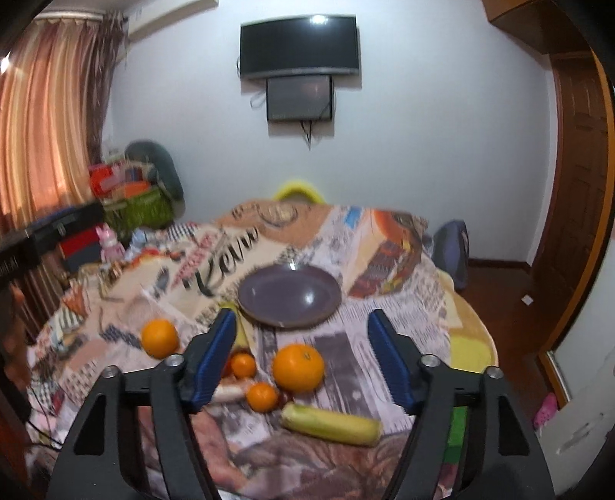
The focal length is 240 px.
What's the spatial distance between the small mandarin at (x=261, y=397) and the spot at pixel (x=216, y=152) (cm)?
157.2
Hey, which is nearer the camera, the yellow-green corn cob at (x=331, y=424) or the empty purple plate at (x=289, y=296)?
yellow-green corn cob
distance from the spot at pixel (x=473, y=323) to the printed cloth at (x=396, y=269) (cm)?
21.9
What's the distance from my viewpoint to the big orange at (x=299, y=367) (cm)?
25.4
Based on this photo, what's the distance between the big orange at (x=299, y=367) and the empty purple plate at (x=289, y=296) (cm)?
19.2
